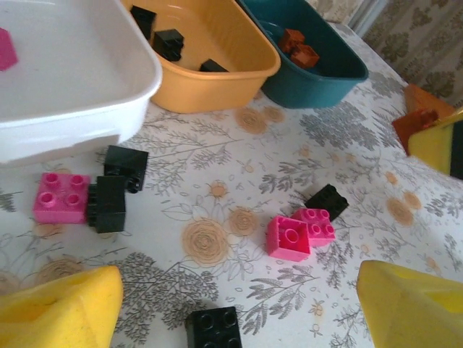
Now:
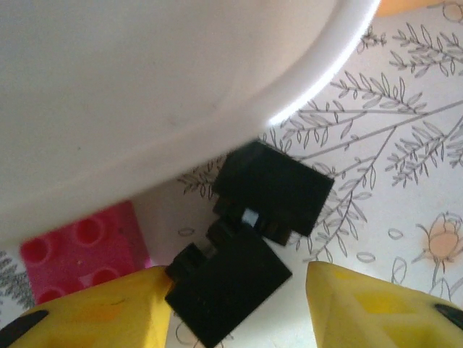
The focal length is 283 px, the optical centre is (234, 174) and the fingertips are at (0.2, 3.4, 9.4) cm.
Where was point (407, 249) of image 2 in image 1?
[202, 192]
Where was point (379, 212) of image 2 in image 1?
[189, 178]
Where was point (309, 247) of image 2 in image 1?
[158, 189]
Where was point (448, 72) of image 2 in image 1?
[214, 134]
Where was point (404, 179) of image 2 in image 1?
[198, 167]
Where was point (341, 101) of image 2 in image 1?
[171, 139]
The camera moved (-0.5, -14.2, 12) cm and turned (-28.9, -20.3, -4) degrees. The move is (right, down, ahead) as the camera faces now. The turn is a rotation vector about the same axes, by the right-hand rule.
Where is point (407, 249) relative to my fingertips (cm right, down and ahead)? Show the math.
Same point in image 1: (202, 192)
Lens distortion: small
With the camera's turn undone = (202, 192) rotated by (28.9, 20.3, 4) degrees = (312, 39)
Disparity in y = 39 - 249 = -210 px
Pixels from centre = 39 - 174 = -135 px
Depth = (focal length · move down - pixels from centre · move ahead) / disparity = (283 · (-14.2) - (-135) · 12) / (-210) = (-4018.6 - (-1620)) / (-210) = -2398.6 / (-210) = 11.4 cm
Right of the camera ≈ 7.1 cm
Down from the camera ≈ 3.1 cm
Offset = (right, down, depth) - fingertips = (7.1, 3.1, 11.4) - (0.2, 3.4, 9.4) = (6.9, -0.3, 2.0) cm
Is that point where the fingertips would close? no
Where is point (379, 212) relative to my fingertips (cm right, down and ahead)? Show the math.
Same point in image 1: (189, 178)
Lens distortion: small
With the camera's turn undone = (189, 178) rotated by (28.9, 20.3, 4) degrees = (299, 21)
Disparity in y = 21 - 212 = -191 px
Pixels from centre = 21 - 174 = -153 px
Depth = (focal length · move down - pixels from centre · move ahead) / disparity = (283 · (-14.2) - (-153) · 12) / (-191) = (-4018.6 - (-1836)) / (-191) = -2182.6 / (-191) = 11.4 cm
Right of the camera = (x - centre x) · depth / focal length = (379 - 234) · 11.4 / 283 = 5.8 cm
Down from the camera = (y - centre y) · depth / focal length = (212 - 174) · 11.4 / 283 = 1.5 cm
Offset = (right, down, depth) - fingertips = (5.8, 1.5, 11.4) - (0.2, 3.4, 9.4) = (5.6, -1.9, 2.0) cm
Is that point where the fingertips would close? no
